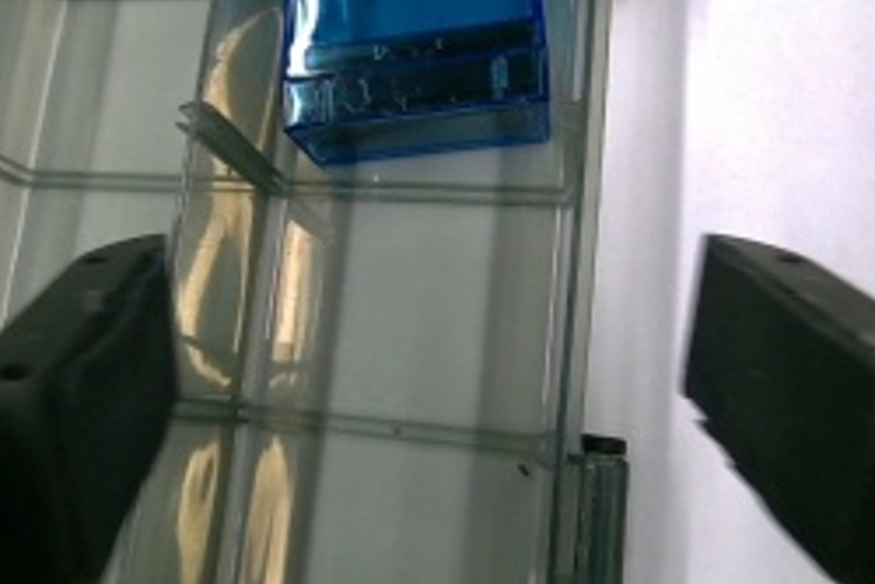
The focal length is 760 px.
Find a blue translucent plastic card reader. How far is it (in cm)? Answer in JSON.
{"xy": [414, 29], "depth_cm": 14.1}
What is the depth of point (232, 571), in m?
0.151
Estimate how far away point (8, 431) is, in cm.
6.6
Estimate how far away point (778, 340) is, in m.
0.082
